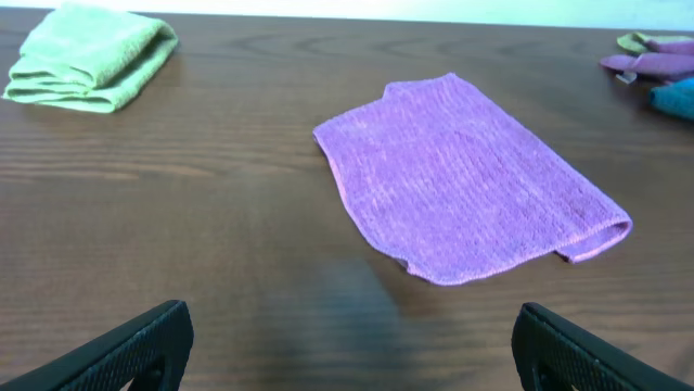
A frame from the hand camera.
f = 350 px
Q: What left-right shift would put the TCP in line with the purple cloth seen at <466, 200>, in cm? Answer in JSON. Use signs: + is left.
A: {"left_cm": -10.3}
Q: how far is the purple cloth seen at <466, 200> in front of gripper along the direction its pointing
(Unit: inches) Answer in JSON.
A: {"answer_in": 8.1}
